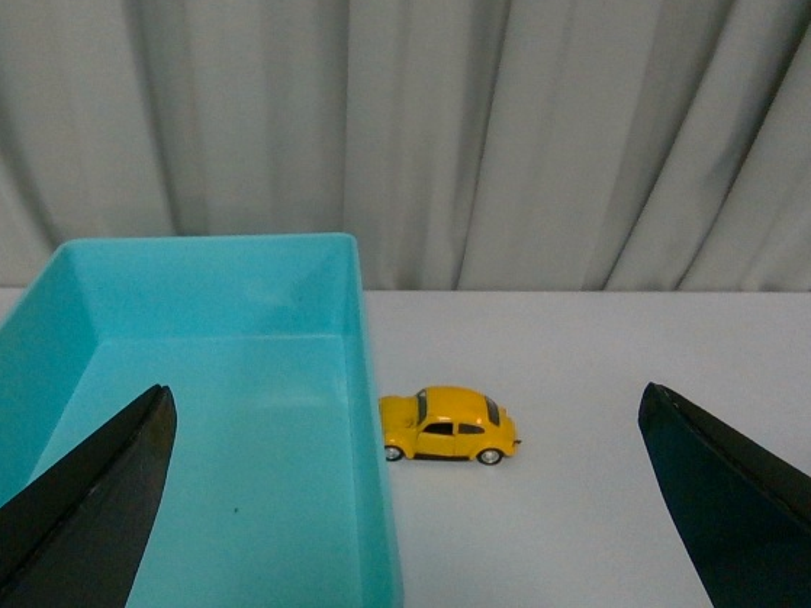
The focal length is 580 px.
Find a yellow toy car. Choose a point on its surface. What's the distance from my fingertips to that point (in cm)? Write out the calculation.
Where the fingertips would meet: pixel (397, 390), depth ≈ 10.2 cm
Yellow toy car: pixel (451, 422), depth ≈ 38.9 cm
Ahead = object depth − fingertip depth = 38.9 − 10.2 = 28.7 cm
Right of the fingertips ≈ 6.2 cm
Down from the fingertips ≈ 8.3 cm
Straight-line distance = √(ahead² + right² + down²) = √(28.7² + 6.2² + 8.3²) = 30.5 cm
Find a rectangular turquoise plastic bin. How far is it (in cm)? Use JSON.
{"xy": [274, 517], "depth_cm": 36.2}
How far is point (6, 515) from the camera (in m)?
0.07
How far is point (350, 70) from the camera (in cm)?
45.3
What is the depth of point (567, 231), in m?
0.54
